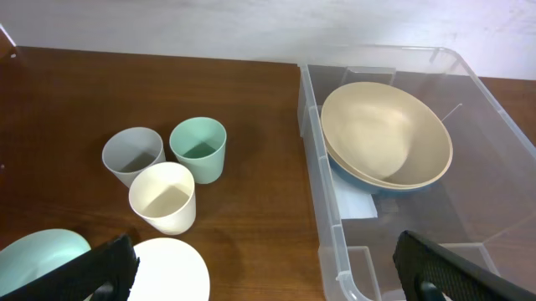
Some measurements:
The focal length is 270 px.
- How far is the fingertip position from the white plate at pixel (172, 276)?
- around 29.3 centimeters
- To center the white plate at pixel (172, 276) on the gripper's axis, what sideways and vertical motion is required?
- left by 11.9 centimeters, down by 21.4 centimeters
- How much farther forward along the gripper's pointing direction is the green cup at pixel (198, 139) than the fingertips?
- around 31.4 centimeters
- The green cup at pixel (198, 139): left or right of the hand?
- left
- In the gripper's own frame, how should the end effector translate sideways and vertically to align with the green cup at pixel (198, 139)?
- left by 10.8 centimeters, down by 9.6 centimeters
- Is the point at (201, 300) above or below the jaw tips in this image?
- below
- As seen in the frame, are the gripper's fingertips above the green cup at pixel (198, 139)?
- no
